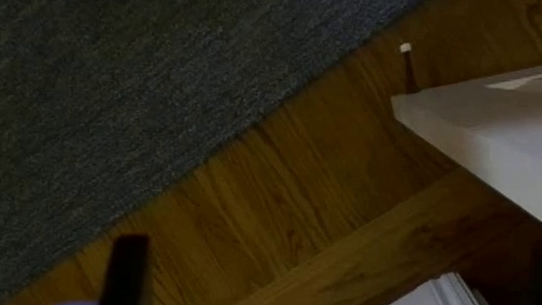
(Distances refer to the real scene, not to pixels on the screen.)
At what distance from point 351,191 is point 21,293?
643 millimetres

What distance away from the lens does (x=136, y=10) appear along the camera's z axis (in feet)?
3.936

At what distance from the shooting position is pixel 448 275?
121.5 centimetres

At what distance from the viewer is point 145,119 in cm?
122.3

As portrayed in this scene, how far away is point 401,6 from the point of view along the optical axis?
1.179 m

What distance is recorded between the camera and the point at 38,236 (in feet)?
4.143

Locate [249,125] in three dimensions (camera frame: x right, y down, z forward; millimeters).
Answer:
(-38, -45, 1216)

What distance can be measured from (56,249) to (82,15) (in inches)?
16.67

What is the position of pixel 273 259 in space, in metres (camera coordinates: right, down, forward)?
(0.004, 0.192, 1.244)

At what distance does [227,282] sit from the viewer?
4.114 ft

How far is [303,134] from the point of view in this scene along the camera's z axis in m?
1.214

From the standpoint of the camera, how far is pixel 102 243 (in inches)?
49.48

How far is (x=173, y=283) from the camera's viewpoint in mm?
1260

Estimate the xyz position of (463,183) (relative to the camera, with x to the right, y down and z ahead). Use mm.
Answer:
(321, 54, 1212)

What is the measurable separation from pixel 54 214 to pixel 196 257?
0.273m

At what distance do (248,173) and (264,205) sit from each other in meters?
0.063

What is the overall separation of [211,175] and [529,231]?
545mm

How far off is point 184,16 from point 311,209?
15.58 inches
